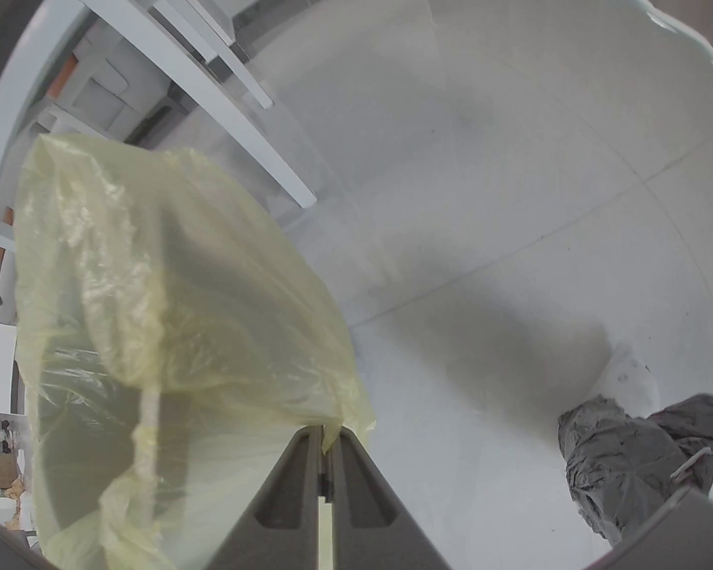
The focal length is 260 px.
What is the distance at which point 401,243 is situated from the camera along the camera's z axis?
30.7cm

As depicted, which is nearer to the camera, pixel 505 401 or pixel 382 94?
pixel 505 401

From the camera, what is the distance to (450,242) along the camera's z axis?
0.286 m

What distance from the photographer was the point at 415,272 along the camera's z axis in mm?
290

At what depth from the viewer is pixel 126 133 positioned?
0.691 m

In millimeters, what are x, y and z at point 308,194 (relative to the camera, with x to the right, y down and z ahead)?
(-66, -129, 357)

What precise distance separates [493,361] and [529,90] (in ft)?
1.286

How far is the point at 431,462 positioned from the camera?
0.222 m

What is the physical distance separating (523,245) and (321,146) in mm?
341

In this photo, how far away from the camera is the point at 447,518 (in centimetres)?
19.6

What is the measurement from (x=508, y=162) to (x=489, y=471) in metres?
0.337

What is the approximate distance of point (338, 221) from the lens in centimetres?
35.1

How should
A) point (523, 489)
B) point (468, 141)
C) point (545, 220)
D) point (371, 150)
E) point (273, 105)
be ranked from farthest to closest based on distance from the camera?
point (273, 105), point (371, 150), point (468, 141), point (545, 220), point (523, 489)

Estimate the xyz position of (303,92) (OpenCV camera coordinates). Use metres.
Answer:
(-0.107, -0.433, 0.502)

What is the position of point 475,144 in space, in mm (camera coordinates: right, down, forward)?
(161, -184, 312)

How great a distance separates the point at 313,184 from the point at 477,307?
29.0 centimetres

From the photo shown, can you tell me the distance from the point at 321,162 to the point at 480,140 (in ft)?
0.785

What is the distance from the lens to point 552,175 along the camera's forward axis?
0.263 m

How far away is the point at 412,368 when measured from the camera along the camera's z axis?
0.851ft

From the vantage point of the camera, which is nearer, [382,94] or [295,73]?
[382,94]

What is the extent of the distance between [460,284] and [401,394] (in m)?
0.128

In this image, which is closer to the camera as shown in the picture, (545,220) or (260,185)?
(545,220)

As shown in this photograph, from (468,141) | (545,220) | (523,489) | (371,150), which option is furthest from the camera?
(371,150)
